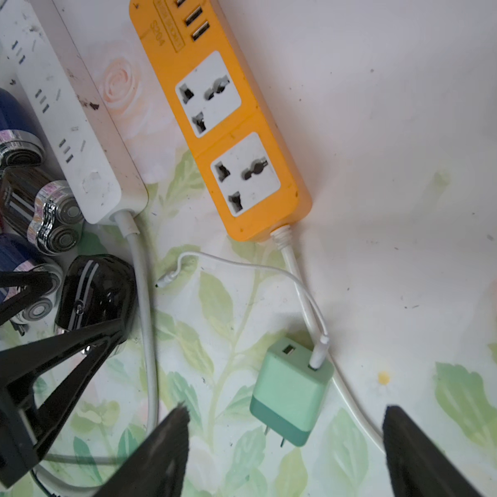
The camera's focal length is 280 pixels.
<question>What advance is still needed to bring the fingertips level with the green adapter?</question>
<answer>0.051 m</answer>
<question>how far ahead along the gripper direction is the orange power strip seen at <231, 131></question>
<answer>0.110 m</answer>
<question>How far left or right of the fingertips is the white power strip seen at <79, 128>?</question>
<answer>0.149 m left</answer>
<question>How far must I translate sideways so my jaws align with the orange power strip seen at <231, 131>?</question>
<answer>0.033 m left</answer>
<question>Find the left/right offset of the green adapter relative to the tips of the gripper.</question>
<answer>0.001 m right</answer>
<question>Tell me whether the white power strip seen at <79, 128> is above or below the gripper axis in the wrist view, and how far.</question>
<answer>0.077 m up</answer>
